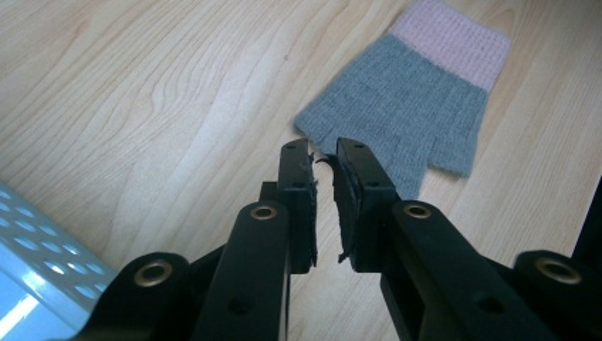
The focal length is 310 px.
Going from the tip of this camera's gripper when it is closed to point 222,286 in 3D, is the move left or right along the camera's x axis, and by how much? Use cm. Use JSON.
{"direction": "left", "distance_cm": 1.9}

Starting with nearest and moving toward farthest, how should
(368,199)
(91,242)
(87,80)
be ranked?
(368,199) < (91,242) < (87,80)

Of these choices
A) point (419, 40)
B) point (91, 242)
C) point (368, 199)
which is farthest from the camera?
point (419, 40)

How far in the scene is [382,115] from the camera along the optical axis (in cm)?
20.9

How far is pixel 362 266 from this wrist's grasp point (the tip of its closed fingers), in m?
0.040

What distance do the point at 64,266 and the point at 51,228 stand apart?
48 mm

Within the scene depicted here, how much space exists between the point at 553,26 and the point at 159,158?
13.07 inches

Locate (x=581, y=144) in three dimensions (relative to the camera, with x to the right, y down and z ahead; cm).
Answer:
(21.1, -2.0, 23.0)

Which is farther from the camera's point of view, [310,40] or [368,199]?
[310,40]

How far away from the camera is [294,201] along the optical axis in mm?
85

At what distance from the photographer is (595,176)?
224mm

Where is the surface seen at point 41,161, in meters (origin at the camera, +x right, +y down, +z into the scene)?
(-0.151, -0.006, 0.178)

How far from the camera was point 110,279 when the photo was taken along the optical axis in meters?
0.145

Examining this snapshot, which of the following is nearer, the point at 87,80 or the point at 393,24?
the point at 87,80

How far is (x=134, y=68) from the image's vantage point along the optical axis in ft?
0.662

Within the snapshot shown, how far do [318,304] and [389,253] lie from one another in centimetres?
10.9

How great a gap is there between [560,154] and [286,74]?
0.209 m

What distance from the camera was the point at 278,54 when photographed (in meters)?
0.219

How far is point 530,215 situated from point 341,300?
0.471ft

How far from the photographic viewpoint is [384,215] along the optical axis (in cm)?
8.3

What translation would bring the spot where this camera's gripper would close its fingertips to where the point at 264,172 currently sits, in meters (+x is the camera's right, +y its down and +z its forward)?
(-0.027, 0.006, 0.085)

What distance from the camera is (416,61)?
0.740 ft

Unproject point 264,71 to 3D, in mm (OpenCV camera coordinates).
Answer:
(-25, -68, 213)

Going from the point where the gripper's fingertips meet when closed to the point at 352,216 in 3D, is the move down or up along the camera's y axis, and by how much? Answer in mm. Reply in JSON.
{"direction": "down", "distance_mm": 18}

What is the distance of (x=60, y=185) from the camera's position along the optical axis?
0.175 m

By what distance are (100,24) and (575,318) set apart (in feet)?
0.890

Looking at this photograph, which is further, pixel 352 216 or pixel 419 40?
pixel 419 40
